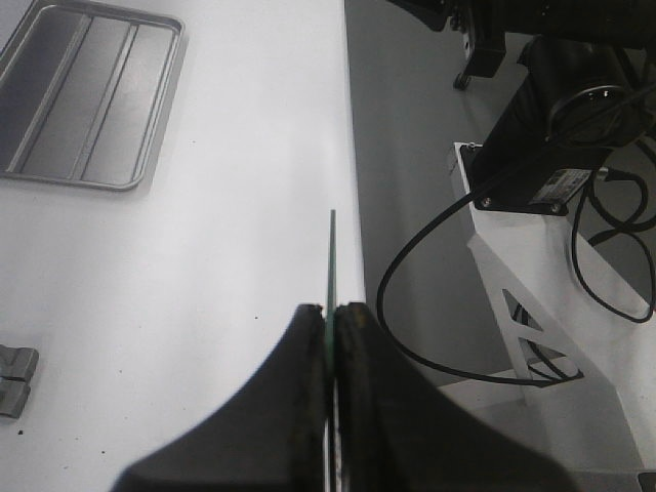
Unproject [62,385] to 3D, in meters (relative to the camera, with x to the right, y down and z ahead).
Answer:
(-0.164, 0.100, 0.312)

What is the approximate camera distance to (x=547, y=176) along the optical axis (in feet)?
1.417

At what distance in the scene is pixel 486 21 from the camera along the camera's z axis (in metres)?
0.293

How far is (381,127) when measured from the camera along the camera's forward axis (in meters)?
1.717

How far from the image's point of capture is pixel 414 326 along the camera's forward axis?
1285 mm

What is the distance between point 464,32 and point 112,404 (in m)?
0.316

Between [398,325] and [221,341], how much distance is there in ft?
3.218

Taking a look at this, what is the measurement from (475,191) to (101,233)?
0.295m

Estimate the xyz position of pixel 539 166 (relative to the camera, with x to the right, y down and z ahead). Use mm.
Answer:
(176, -47, 421)

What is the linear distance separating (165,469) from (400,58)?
2047mm

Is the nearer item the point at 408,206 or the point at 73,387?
the point at 73,387

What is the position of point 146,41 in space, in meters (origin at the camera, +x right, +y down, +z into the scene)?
(-0.186, -0.185, 0.514)

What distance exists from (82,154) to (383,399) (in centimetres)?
40.8

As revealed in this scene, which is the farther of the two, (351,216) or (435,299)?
(435,299)

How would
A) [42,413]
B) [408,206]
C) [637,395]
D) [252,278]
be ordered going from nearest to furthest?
[42,413], [252,278], [637,395], [408,206]

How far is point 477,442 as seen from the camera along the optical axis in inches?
2.45

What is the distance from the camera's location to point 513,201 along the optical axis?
46.4cm

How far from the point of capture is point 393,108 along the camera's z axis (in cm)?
178.6

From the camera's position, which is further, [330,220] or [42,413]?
[330,220]

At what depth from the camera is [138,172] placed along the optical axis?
414 millimetres

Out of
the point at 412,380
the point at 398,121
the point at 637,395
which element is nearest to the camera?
the point at 412,380

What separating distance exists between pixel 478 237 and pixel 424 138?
4.324ft

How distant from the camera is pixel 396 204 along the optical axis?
5.008ft
